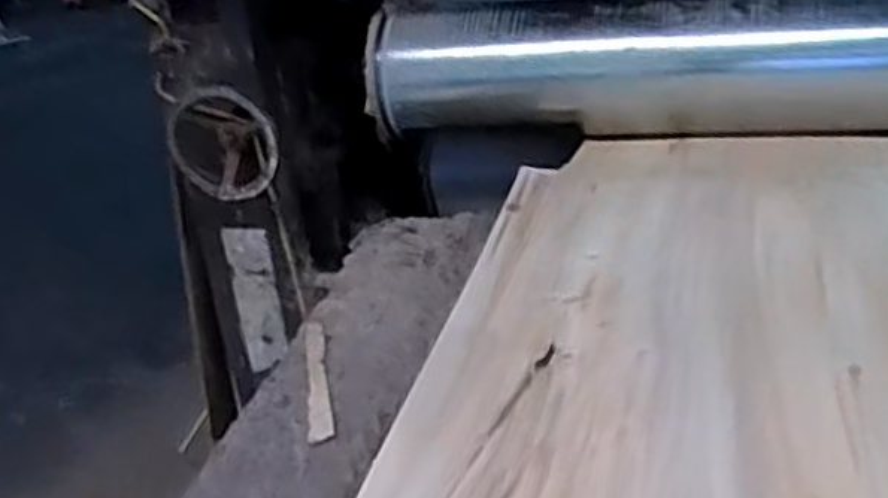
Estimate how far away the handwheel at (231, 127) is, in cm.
122.3
